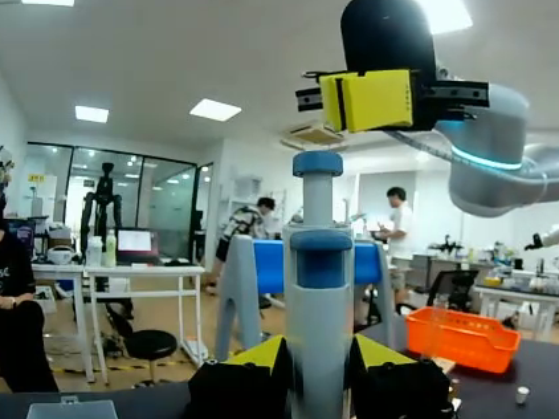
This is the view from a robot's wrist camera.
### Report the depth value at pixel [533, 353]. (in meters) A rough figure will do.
0.4 metres.

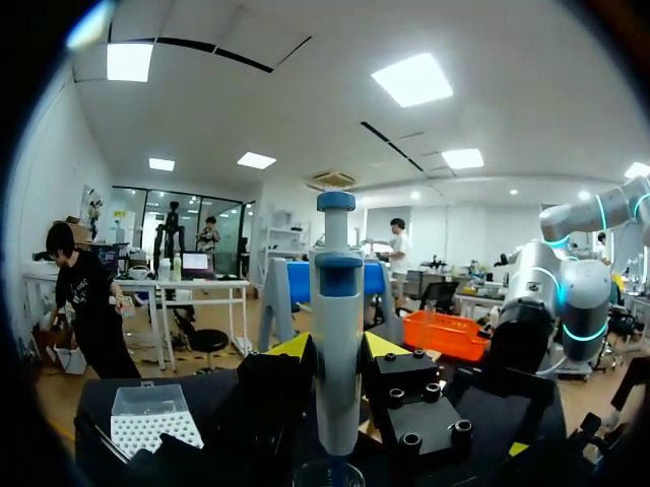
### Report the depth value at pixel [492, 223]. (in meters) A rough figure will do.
4.0 metres.

